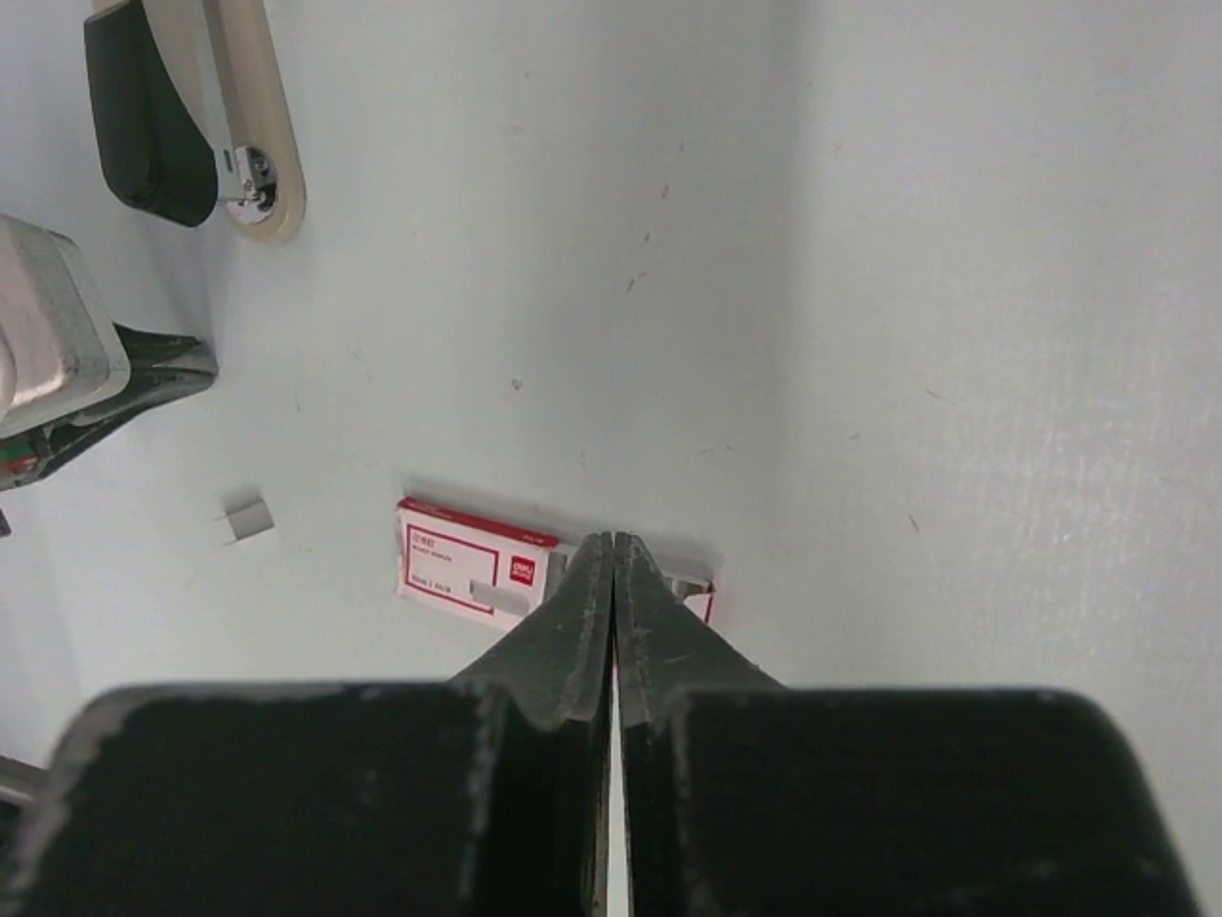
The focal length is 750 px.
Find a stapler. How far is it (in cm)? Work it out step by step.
Position in the image: (193, 125)
Opposite edges: (96, 133), (285, 106)
Size in the image = √((285 - 96)² + (133 - 106)²) = 191 px
Real size ≈ 6.7 cm
Depth = focal length × real size / size in the image = 750 × 6.7 / 191 = 26.3 cm
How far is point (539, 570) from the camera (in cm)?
27.5
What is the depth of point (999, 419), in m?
0.216
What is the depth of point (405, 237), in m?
0.275
